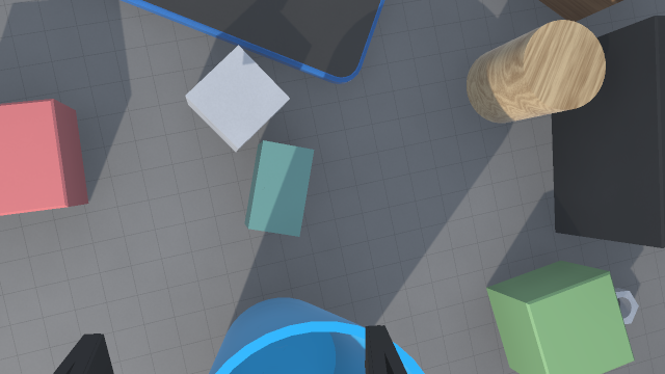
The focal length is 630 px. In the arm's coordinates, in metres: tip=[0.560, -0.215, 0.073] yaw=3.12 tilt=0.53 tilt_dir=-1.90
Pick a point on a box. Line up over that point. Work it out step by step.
Box: at (616, 144)
Going straight down, the gripper lands at: (228, 282)
Error right in the image ~ 0.157 m
Error up in the image ~ 0.054 m
Image right, in the arm's axes = (cos(yaw), sin(yaw)) = (cos(3.12), sin(3.12)) = (-1.000, 0.022)
Image up, in the arm's axes = (-sin(yaw), cos(yaw)) = (-0.022, -1.000)
Move = error right * image right + error up * image up = 0.157 * (-1.000, 0.022) + 0.054 * (-0.022, -1.000) = (-0.158, -0.051) m
Target = tip + move = (0.560, -0.215) + (-0.158, -0.051) = (0.402, -0.266) m
Distance to move = sqrt((-0.158)**2 + (-0.051)**2) = 0.166 m
Lined up already (within 0.02 m)? 0.166 >= 0.02, so no
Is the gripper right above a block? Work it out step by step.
Block: at (278, 188)
Going straight down, the gripper lands at: (228, 282)
Error right in the image ~ 0.021 m
Error up in the image ~ 0.041 m
Image right, in the arm's axes = (cos(yaw), sin(yaw)) = (cos(3.12), sin(3.12)) = (-1.000, 0.022)
Image up, in the arm's axes = (-sin(yaw), cos(yaw)) = (-0.022, -1.000)
Move = error right * image right + error up * image up = 0.021 * (-1.000, 0.022) + 0.041 * (-0.022, -1.000) = (-0.022, -0.041) m
Target = tip + move = (0.560, -0.215) + (-0.022, -0.041) = (0.538, -0.256) m
Distance to move = sqrt((-0.022)**2 + (-0.041)**2) = 0.047 m
Lined up (within 0.02 m)? 0.047 >= 0.02, so no
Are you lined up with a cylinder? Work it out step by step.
Cylinder: at (537, 73)
Going straight down, the gripper lands at: (228, 282)
Error right in the image ~ 0.120 m
Error up in the image ~ 0.083 m
Image right, in the arm's axes = (cos(yaw), sin(yaw)) = (cos(3.12), sin(3.12)) = (-1.000, 0.022)
Image up, in the arm's axes = (-sin(yaw), cos(yaw)) = (-0.022, -1.000)
Move = error right * image right + error up * image up = 0.120 * (-1.000, 0.022) + 0.083 * (-0.022, -1.000) = (-0.122, -0.080) m
Target = tip + move = (0.560, -0.215) + (-0.122, -0.080) = (0.438, -0.295) m
Distance to move = sqrt((-0.122)**2 + (-0.080)**2) = 0.146 m
Lined up (within 0.02 m)? 0.146 >= 0.02, so no
